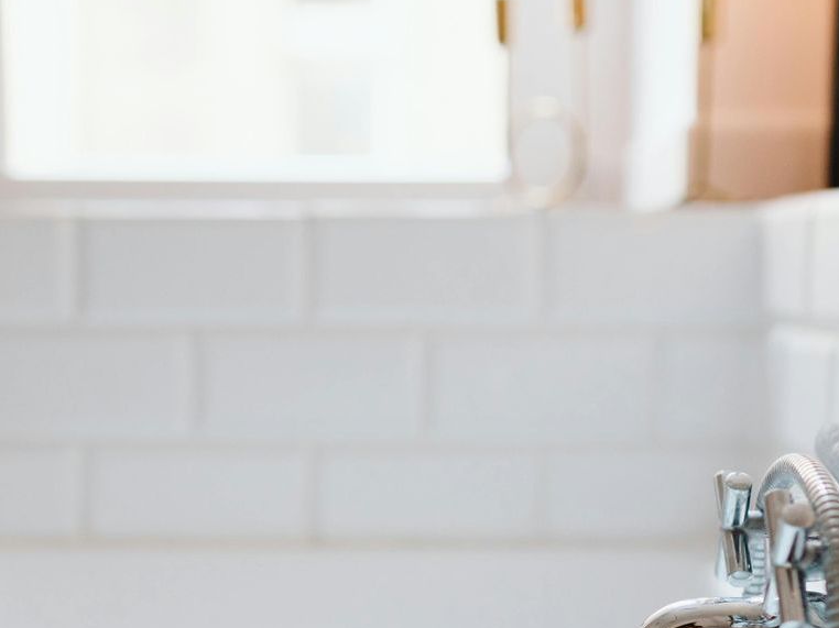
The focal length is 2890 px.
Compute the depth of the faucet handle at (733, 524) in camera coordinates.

60.6 inches

